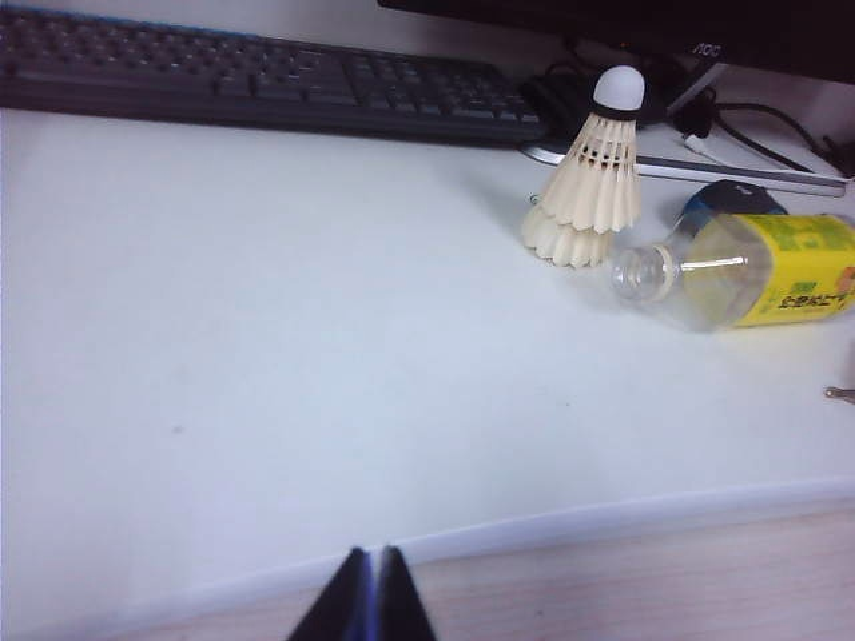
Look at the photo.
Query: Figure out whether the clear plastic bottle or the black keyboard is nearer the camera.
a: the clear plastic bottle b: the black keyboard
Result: a
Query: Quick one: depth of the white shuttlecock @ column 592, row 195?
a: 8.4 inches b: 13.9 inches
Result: b
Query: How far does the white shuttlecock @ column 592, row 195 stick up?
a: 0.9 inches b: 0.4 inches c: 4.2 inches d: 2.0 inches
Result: c
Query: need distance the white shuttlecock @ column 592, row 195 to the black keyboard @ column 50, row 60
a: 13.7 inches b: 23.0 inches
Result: a
